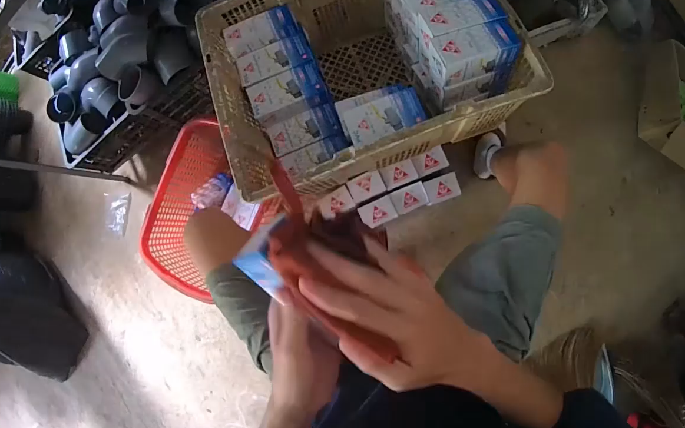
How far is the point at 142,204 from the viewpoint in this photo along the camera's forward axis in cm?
116.7

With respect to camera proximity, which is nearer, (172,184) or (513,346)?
(513,346)

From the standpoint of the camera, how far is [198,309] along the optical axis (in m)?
1.09

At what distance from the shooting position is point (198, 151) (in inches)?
37.76

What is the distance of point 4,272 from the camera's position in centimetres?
95.4

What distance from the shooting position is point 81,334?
1160 millimetres

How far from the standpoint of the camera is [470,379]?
0.28 meters

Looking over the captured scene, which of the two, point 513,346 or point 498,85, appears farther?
point 498,85

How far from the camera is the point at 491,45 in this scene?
44.3 centimetres

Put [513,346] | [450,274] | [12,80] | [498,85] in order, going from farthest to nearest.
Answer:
[12,80] > [450,274] > [498,85] > [513,346]

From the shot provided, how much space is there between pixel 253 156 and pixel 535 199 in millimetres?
454

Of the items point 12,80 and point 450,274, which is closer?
point 450,274

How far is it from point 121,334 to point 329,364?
48.51 inches

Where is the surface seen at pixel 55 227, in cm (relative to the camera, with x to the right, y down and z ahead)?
(-120.2, 3.8, 116.9)

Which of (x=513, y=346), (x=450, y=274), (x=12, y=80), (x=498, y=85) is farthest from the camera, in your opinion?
(x=12, y=80)

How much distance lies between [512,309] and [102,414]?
64.84 inches

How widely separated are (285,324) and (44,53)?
126.4 cm

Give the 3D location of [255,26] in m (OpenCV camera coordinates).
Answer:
(-0.146, -0.340, 0.573)

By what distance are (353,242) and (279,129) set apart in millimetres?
432

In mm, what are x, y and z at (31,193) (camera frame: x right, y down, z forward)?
(-1388, -119, 1182)

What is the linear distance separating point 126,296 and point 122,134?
622 mm

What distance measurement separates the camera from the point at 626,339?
889 mm

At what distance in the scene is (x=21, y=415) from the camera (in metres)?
1.22
